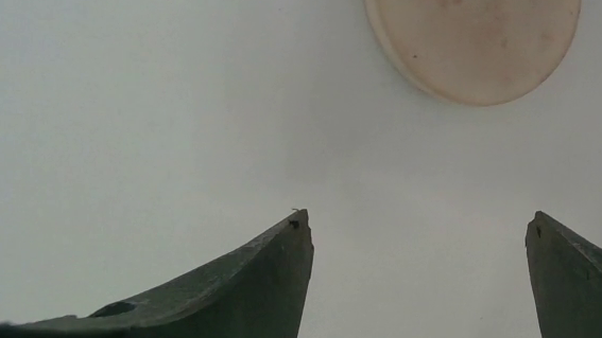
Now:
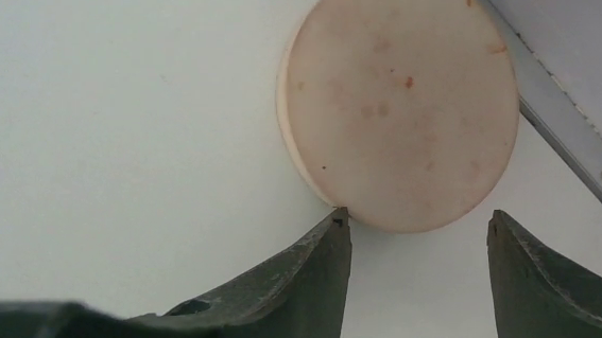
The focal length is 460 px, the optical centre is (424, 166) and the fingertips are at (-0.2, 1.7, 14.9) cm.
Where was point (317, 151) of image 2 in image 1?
[407, 42]
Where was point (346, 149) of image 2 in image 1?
[431, 38]
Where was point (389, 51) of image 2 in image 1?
out of view
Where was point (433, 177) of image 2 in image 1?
[508, 52]
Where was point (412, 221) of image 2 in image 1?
[494, 95]
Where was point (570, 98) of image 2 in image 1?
out of view
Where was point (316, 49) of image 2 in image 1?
out of view
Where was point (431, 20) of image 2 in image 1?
out of view
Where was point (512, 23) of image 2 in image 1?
out of view
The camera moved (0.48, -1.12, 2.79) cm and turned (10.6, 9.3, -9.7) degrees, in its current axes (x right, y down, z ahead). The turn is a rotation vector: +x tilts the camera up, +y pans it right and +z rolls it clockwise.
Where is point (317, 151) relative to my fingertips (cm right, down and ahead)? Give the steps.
Same point in image 1: (407, 42)
Lens distortion: small
Corrected for the turn = (407, 42) rotated by (-10.6, -9.3, 9.7) degrees = (347, 121)
Shift in x = 347 - 317 = 30 px
Pixels from centre = 347 - 424 = -77 px
Depth = (focal length · move right - pixels from centre · move ahead) / shift = (460 · 0.48 - (-77) · 2.79) / 30 = (220.8 - (-214.83)) / 30 = 435.63 / 30 = 14.5 cm
Right of the camera = (x - centre x) · depth / focal length = (317 - 424) · 14.5 / 460 = -3.4 cm
Down from the camera = (y - centre y) · depth / focal length = (151 - 166) · 14.5 / 460 = -0.5 cm
Offset = (right, down, depth) - fingertips = (-3.4, -0.5, 14.5) - (-0.2, 1.7, 14.9) = (-3.2, -2.2, -0.4) cm
Between the fingers? maybe
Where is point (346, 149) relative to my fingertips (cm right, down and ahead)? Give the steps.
Same point in image 1: (431, 38)
Lens distortion: small
Corrected for the turn = (431, 38) rotated by (-10.6, -9.3, 9.7) degrees = (371, 122)
Shift in y = 122 - 149 = -27 px
Pixels from centre = 122 - 166 = -44 px
Depth = (focal length · move down - pixels from centre · move ahead) / shift = (460 · (-1.12) - (-44) · 2.79) / (-27) = (-515.2 - (-122.76)) / (-27) = -392.44 / (-27) = 14.5 cm
Right of the camera = (x - centre x) · depth / focal length = (346 - 424) · 14.5 / 460 = -2.5 cm
Down from the camera = (y - centre y) · depth / focal length = (149 - 166) · 14.5 / 460 = -0.5 cm
Offset = (right, down, depth) - fingertips = (-2.5, -0.5, 14.5) - (-0.2, 1.7, 14.9) = (-2.3, -2.2, -0.4) cm
Between the fingers? maybe
